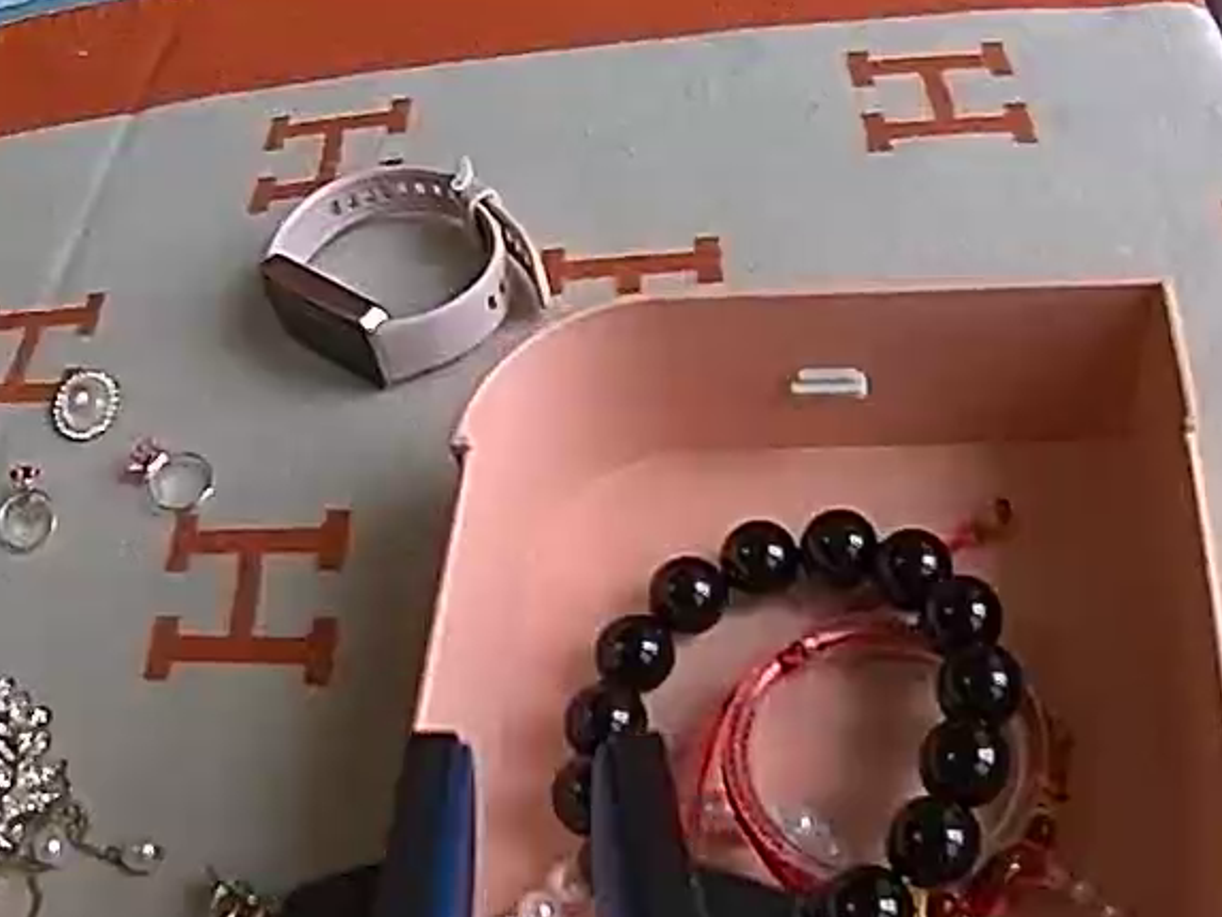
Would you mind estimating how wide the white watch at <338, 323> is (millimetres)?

around 62 millimetres

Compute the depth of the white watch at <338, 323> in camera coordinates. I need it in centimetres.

around 30.8 centimetres

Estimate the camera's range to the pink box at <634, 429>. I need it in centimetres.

around 27.2 centimetres

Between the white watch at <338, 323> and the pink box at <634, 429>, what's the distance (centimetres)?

around 8.1 centimetres

